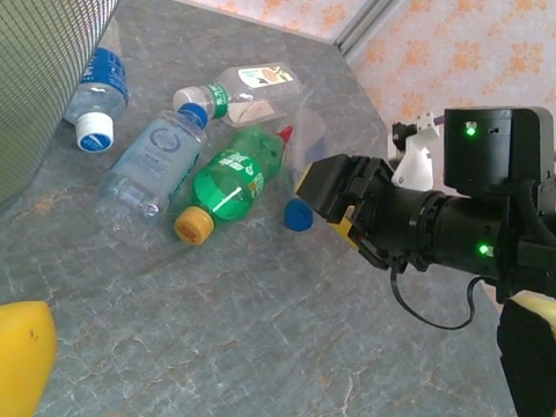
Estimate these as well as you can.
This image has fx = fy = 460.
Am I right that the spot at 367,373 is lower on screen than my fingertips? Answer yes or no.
Yes.
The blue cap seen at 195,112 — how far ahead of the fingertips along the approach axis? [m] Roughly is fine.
Looks like 0.37 meters.
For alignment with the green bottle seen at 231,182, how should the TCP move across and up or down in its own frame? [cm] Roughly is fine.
Aligning the claw with the green bottle seen at 231,182 in gripper coordinates takes 4 centimeters to the left and 13 centimeters down.
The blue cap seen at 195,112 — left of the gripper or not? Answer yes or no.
yes
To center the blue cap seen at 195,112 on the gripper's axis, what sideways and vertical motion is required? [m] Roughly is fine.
To line the gripper up with the blue cap seen at 195,112 in its own frame, it should move 0.08 meters to the left and 0.09 meters down.
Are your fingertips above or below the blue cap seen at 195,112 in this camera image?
The fingertips appear below the blue cap seen at 195,112 in the camera image.
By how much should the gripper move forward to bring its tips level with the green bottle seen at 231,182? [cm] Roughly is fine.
Still 29 centimeters.
